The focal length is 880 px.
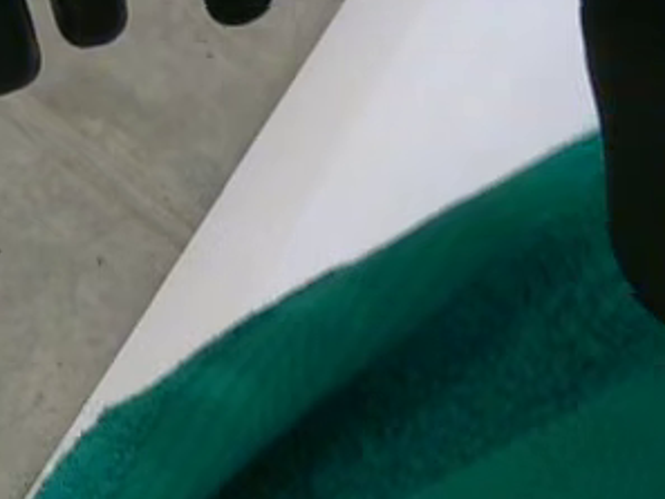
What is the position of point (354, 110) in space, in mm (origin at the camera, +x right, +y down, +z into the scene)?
(9, -63, 402)

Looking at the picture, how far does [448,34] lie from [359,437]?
0.232 meters

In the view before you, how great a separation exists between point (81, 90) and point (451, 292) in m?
0.402

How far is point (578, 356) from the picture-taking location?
0.139m

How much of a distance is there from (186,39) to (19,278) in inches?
7.56

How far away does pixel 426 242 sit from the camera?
0.163 meters

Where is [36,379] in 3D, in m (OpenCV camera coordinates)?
(-0.160, 0.071, 0.461)

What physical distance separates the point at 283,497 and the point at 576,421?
6.3cm

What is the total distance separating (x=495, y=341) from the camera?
0.499 ft

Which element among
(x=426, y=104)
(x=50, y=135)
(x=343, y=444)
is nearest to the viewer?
(x=343, y=444)

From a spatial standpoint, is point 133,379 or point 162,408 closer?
point 162,408

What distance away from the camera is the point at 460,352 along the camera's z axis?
0.156m

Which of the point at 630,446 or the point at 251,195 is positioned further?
the point at 251,195

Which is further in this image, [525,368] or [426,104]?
[426,104]

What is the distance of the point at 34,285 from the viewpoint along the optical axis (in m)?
0.471

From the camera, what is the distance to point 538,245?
15.4cm

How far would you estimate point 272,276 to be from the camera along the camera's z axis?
1.123ft

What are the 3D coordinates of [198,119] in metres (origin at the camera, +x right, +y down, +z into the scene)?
(-0.085, -0.082, 0.549)

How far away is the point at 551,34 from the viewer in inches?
10.76

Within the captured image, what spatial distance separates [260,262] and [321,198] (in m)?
0.038

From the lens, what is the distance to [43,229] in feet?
1.576

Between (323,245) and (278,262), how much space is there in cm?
3.4

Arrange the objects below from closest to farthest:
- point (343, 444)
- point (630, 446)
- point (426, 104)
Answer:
point (630, 446) < point (343, 444) < point (426, 104)
